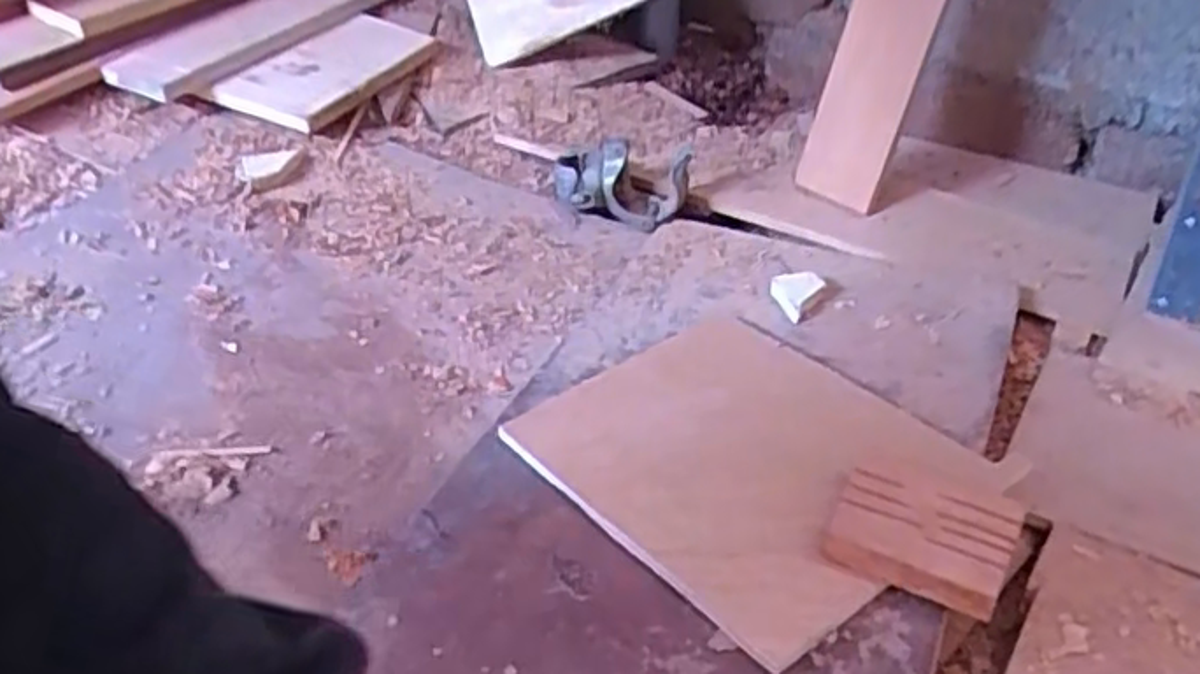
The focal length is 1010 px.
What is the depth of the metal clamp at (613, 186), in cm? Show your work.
Edges: (551, 175), (689, 191)
Physical span ≈ 13.3 cm
Span in the image = √((689 - 551)² + (191 - 175)²) = 139 px
Depth = focal length · physical span / span in the image = 1010 · 13.3 / 139 = 96.6 cm
